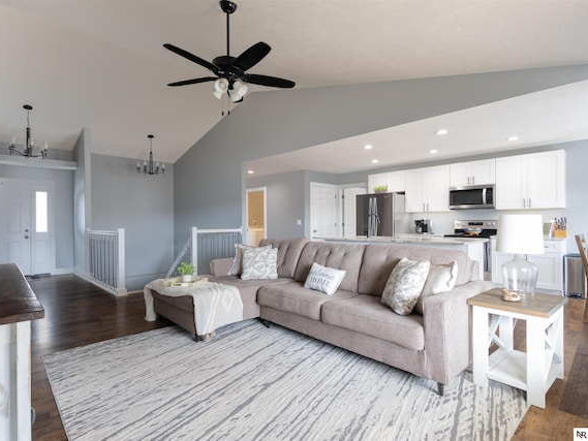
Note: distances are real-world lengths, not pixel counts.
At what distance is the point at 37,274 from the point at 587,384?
8.64 meters

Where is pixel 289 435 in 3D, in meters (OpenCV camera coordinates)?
(-0.02, 1.17, 1.75)

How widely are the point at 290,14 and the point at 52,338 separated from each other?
3.70m

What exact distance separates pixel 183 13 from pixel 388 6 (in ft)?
5.82

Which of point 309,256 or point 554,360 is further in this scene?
point 309,256

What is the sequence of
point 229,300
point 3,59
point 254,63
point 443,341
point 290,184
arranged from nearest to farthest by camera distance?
1. point 443,341
2. point 254,63
3. point 229,300
4. point 3,59
5. point 290,184

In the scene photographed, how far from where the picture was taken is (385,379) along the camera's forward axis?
233 centimetres

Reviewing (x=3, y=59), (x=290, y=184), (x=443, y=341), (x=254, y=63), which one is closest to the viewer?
(x=443, y=341)

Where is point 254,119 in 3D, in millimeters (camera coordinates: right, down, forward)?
(-746, -1918, 6059)

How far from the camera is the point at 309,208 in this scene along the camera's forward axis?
22.9ft

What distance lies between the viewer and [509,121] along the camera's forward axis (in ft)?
12.3

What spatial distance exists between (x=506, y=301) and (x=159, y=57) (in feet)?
16.7

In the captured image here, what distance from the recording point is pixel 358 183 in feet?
24.1

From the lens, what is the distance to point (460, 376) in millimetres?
2374

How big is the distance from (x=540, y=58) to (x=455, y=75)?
851 mm

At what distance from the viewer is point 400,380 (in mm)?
2313

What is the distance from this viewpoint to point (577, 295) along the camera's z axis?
454 cm

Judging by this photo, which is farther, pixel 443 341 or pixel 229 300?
pixel 229 300

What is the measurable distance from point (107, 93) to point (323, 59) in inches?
162

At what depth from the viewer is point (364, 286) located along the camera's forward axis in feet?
10.2

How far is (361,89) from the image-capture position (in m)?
4.31

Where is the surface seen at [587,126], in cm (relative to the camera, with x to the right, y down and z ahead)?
(364, -117, 399)

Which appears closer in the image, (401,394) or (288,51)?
(401,394)
